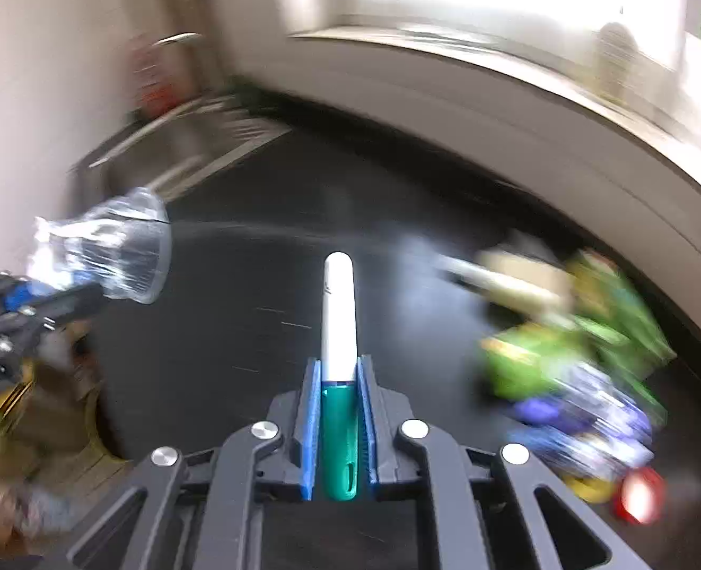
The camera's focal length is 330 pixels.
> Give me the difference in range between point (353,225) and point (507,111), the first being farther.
approx. 9.6 cm
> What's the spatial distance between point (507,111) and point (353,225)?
approx. 22.9 cm
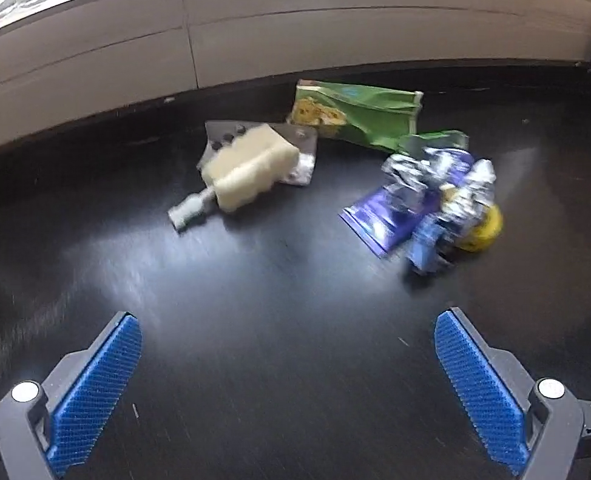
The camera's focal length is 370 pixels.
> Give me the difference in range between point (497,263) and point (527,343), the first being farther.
approx. 4.2 cm
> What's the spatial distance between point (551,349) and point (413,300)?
approx. 13.2 cm
